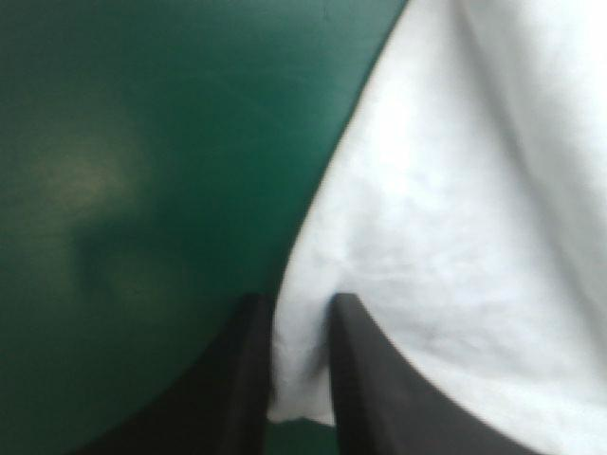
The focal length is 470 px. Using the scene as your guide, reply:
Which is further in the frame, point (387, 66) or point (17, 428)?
point (17, 428)

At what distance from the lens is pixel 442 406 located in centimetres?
7.0

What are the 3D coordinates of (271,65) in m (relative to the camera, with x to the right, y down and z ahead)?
(-0.006, -0.029, 0.099)

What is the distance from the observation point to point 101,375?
0.123 m

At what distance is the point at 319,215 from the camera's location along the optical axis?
107 millimetres

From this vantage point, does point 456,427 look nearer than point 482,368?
Yes

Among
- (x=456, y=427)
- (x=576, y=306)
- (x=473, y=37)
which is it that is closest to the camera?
(x=456, y=427)

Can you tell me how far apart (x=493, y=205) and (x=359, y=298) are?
0.038m

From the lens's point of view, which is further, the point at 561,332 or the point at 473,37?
the point at 561,332

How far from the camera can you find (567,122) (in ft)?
0.311

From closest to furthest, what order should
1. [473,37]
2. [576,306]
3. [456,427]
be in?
[456,427]
[473,37]
[576,306]

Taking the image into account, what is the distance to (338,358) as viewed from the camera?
0.102m

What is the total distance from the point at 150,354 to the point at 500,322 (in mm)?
89

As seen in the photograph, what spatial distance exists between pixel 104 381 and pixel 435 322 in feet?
0.284

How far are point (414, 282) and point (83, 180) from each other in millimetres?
80

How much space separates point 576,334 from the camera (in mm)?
120

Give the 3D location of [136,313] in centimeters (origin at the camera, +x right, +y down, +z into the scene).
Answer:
(-4.1, 2.7, 11.7)

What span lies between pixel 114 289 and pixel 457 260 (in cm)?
8.3

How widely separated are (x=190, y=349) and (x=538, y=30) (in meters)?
0.107

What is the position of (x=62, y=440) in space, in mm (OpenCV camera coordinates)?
(-65, 64, 129)

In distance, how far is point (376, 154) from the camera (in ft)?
0.335

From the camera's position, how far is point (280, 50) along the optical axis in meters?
0.098

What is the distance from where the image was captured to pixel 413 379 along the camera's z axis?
7.8 centimetres
